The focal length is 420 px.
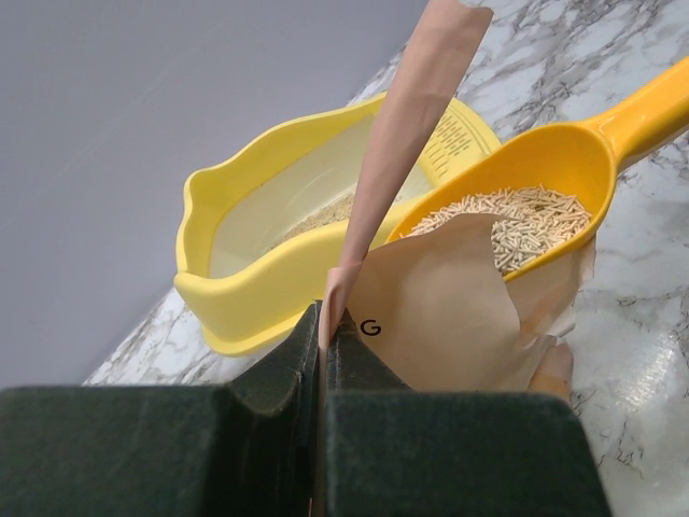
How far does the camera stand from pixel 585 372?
32.2 cm

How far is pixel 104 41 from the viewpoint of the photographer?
0.553m

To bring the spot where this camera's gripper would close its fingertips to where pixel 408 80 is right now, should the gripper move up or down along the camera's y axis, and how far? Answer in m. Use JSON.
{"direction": "up", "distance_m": 0.059}

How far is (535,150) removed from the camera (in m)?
0.201

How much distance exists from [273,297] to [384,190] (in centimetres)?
29.6

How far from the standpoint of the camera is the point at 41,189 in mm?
568

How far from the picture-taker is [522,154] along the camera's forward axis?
0.204 meters

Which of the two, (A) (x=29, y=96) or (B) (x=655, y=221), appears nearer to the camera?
(B) (x=655, y=221)

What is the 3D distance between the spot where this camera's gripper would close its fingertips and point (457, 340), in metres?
0.048

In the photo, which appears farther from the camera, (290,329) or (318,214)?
(318,214)

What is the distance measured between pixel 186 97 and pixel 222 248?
0.823 ft

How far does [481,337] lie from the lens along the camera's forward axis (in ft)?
0.519

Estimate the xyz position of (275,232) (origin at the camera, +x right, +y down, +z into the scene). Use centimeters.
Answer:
(-10.7, -4.6, 62.2)

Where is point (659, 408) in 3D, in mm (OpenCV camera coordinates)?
(214, 99, 285)

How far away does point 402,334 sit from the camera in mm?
146

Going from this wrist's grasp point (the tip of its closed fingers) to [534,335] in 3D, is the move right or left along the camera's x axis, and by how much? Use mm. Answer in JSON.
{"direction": "right", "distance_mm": 88}

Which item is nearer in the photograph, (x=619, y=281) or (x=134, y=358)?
(x=619, y=281)

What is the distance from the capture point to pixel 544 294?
7.61 inches

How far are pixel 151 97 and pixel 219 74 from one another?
0.356 ft

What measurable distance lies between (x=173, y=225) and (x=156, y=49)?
0.261 metres

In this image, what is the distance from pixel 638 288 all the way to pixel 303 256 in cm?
27.6

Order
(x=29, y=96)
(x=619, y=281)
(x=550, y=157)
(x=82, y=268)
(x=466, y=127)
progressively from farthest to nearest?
(x=82, y=268), (x=29, y=96), (x=466, y=127), (x=619, y=281), (x=550, y=157)

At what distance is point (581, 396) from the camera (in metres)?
0.313

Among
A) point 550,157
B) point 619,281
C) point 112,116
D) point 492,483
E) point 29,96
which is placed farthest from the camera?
point 112,116

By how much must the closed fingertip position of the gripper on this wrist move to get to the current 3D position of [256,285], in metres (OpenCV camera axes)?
(-0.074, 0.001, 0.225)

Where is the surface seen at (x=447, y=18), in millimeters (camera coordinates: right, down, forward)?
(21, -51, 87)

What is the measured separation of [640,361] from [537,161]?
202 mm
